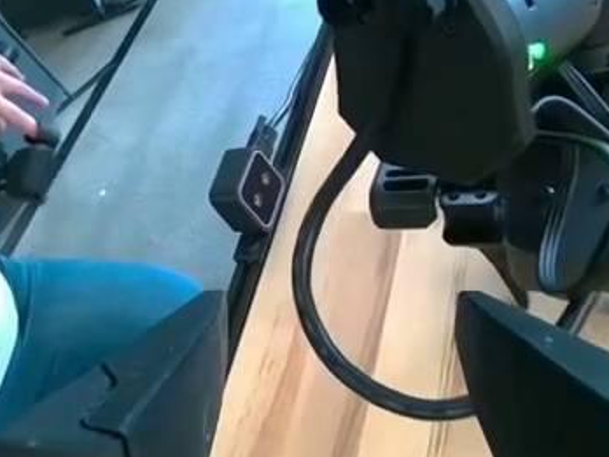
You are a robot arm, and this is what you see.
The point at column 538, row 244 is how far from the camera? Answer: It's 19.8 cm away.
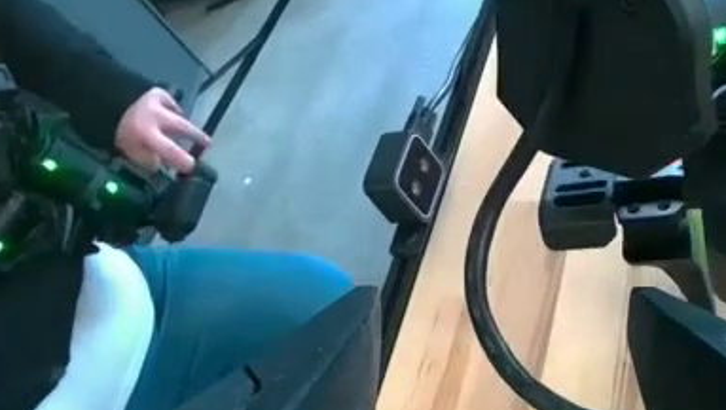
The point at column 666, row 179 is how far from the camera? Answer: It's 18.5 cm away.
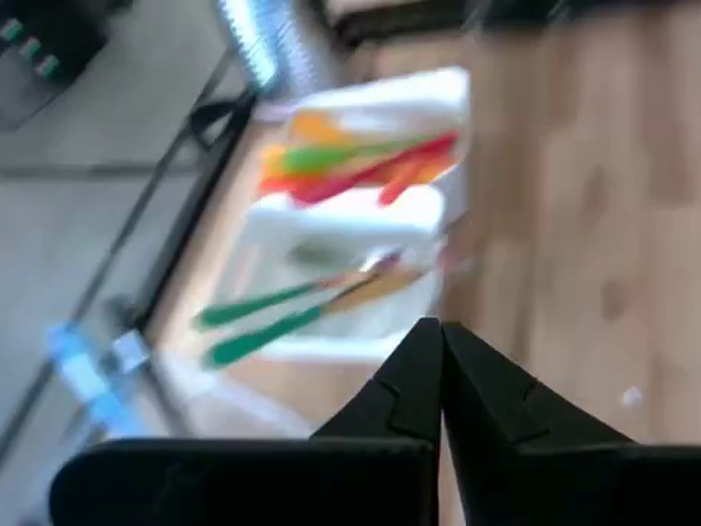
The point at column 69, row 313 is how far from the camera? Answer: It's 208.2 cm away.
